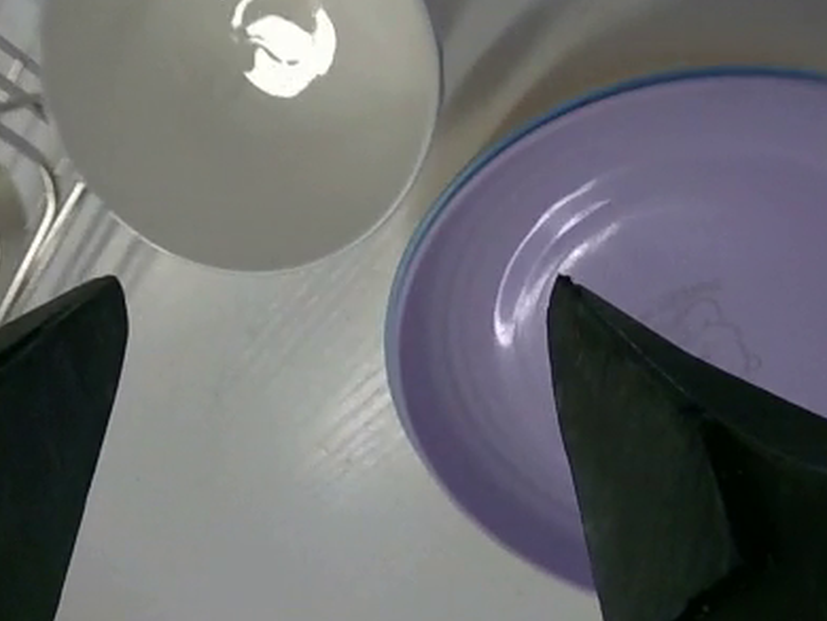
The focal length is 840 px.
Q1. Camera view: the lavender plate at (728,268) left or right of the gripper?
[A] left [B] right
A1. B

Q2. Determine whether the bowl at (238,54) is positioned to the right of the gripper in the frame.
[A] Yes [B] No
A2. B

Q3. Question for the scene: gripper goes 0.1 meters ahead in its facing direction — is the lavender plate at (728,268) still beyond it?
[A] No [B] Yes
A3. A

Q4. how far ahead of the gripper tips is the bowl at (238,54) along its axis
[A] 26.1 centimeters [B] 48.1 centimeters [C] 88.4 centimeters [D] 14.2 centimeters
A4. D

